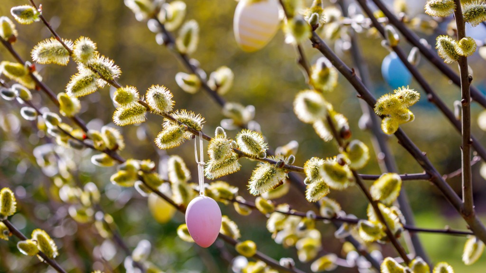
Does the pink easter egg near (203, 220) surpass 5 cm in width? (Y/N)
N.
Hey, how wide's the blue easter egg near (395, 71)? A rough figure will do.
3 cm.
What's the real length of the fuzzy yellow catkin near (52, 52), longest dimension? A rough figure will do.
3 cm.
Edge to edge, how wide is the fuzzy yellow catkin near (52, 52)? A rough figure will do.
2 cm.
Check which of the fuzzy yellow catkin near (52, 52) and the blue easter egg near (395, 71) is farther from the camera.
The blue easter egg.
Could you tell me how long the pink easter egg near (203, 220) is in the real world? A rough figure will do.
4 cm.
